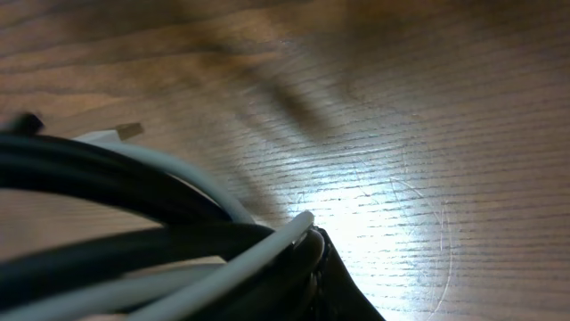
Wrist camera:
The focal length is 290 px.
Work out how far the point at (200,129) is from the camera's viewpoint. about 17.5 cm
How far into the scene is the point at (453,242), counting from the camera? about 15.7 cm
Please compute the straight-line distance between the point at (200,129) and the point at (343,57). about 9.2 cm
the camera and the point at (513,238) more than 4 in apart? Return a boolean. true
